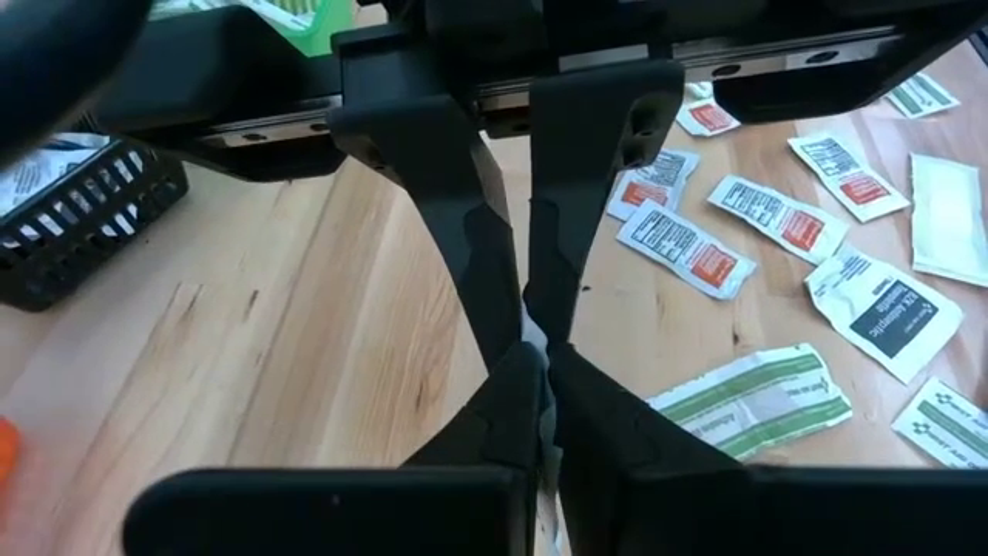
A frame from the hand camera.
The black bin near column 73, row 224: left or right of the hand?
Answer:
left
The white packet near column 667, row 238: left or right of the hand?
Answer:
right
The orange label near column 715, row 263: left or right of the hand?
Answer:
right
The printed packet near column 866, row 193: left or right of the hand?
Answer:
right
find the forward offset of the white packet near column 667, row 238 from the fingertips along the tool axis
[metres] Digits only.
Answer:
0.143
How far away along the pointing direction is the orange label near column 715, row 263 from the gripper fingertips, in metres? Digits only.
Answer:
0.131
